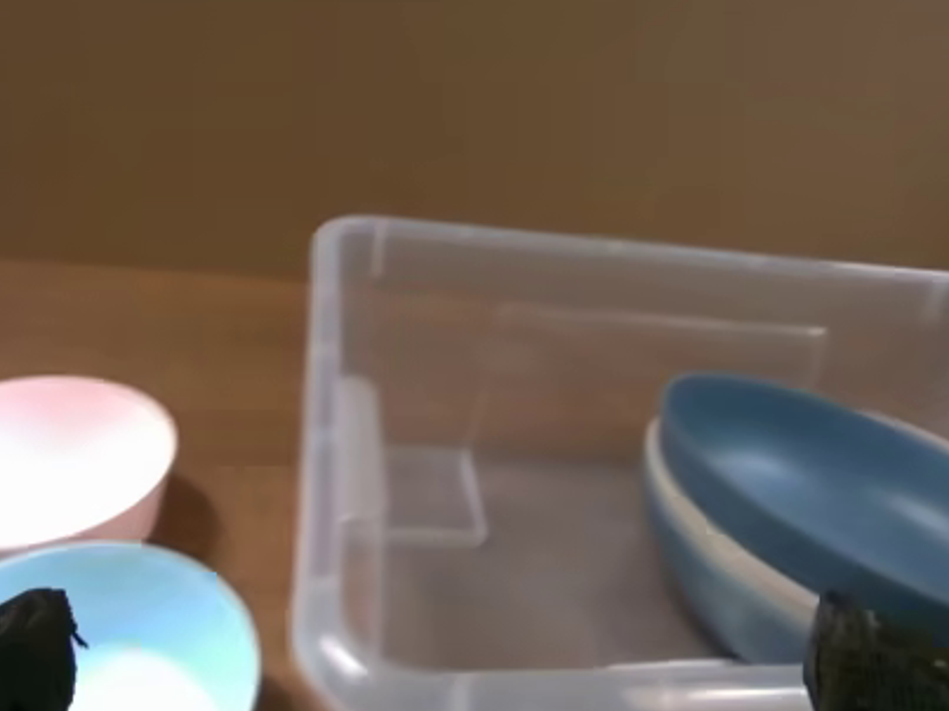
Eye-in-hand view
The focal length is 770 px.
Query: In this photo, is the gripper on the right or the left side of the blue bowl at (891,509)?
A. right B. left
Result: B. left
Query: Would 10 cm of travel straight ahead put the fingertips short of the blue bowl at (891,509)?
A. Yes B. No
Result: A. Yes
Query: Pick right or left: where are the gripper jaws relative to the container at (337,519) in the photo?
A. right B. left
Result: A. right
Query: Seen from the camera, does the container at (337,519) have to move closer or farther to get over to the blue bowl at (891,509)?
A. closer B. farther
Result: B. farther
